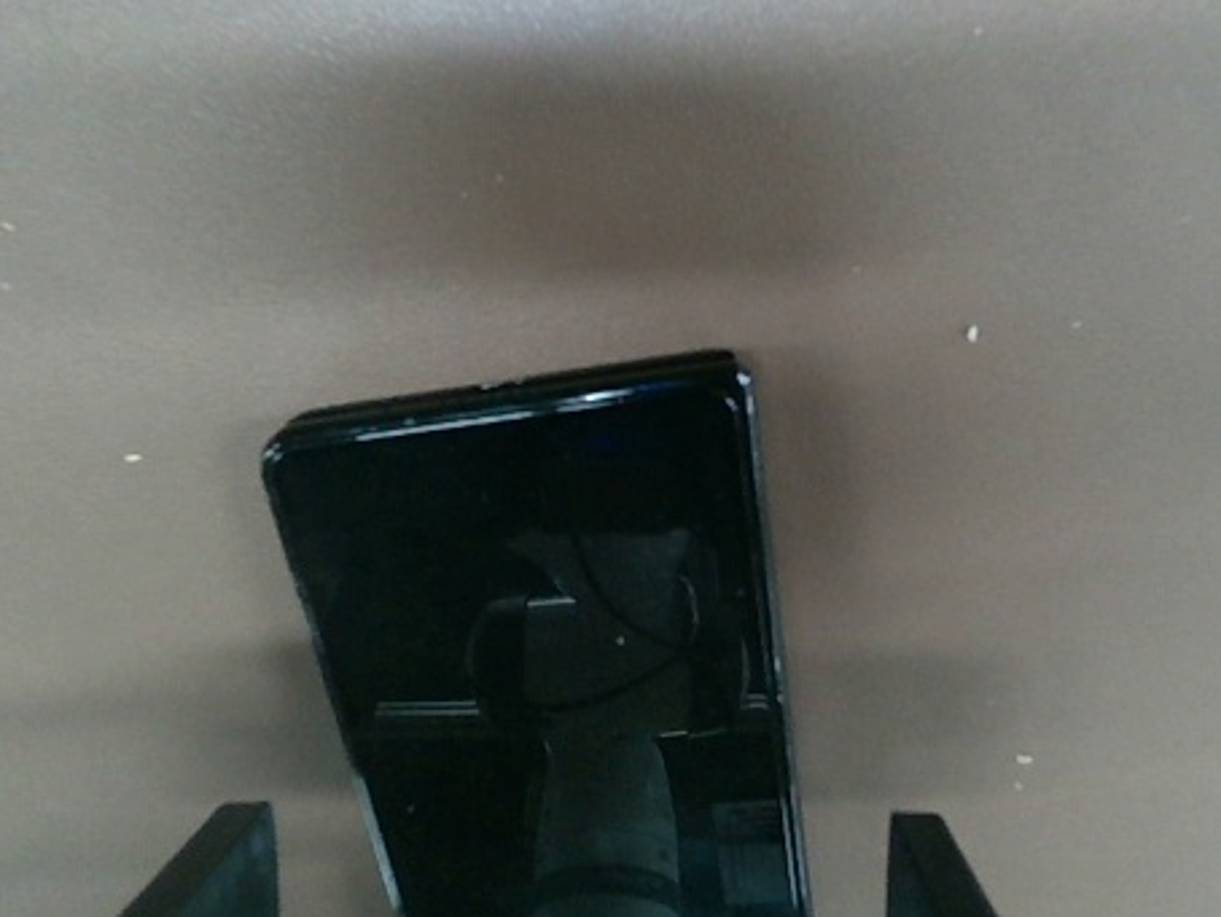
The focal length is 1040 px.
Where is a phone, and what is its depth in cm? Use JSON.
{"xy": [531, 560], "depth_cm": 15.6}
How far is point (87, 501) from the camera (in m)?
0.157
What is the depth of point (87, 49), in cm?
13.4
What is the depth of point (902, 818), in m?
0.142
